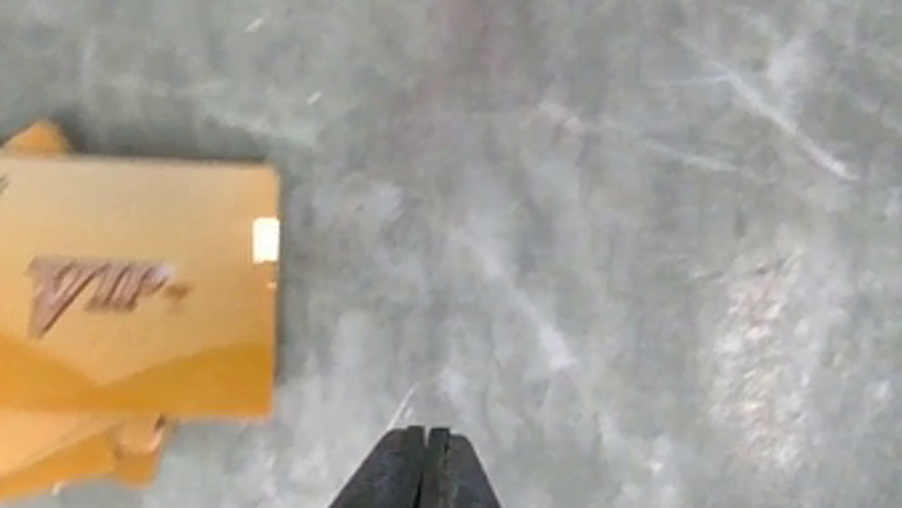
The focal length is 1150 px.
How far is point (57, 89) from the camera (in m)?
0.246
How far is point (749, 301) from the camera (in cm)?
26.1
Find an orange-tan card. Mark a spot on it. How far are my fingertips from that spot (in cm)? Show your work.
Where the fingertips would meet: pixel (428, 461), depth: about 14.9 cm
Orange-tan card: pixel (67, 280), depth: about 23.9 cm
Forward = object depth - fingertip depth = 23.9 - 14.9 = 9.0 cm
Right of the fingertips: about -7.9 cm
Down from the fingertips: about -2.7 cm
Distance = sqrt(forward^2 + right^2 + down^2) = sqrt(9.0^2 + (-7.9)^2 + (-2.7)^2) = 12.3 cm
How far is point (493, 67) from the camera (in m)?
0.250
